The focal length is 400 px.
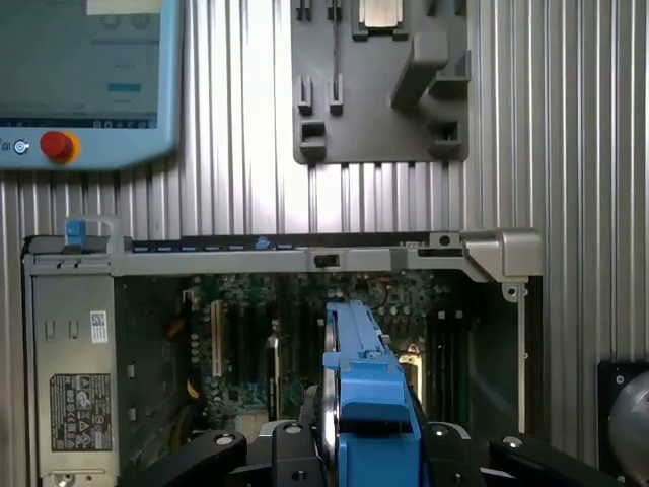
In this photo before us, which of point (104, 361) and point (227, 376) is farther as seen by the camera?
point (227, 376)

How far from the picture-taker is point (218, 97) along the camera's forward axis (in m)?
0.478

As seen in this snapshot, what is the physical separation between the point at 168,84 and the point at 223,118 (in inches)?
2.72

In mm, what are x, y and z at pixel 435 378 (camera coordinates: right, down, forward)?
(130, 152, 461)

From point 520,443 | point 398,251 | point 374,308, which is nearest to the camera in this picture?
point 520,443

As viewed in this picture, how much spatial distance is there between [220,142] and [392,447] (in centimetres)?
44.5

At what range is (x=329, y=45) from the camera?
0.465 m

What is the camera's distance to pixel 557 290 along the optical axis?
47.7cm

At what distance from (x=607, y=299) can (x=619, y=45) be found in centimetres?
30.2

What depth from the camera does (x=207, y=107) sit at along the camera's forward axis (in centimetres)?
47.8

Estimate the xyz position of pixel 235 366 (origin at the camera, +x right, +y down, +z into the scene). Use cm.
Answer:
(-10.3, 13.9, 46.8)

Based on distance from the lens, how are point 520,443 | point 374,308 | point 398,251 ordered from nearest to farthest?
point 520,443, point 398,251, point 374,308

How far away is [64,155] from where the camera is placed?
1.434ft

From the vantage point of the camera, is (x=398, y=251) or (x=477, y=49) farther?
(x=477, y=49)

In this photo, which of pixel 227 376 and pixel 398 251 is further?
pixel 227 376

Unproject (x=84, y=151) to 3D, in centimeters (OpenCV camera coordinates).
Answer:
(-26.8, -10.8, 44.3)

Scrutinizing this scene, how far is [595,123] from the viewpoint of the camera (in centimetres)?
47.0

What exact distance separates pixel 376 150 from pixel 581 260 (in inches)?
10.99

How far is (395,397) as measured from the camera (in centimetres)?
9.8

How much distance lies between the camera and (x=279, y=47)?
0.477 m

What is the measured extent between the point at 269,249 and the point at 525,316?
0.695 feet

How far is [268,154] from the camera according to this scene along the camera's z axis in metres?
0.478

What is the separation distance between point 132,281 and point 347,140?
279 millimetres
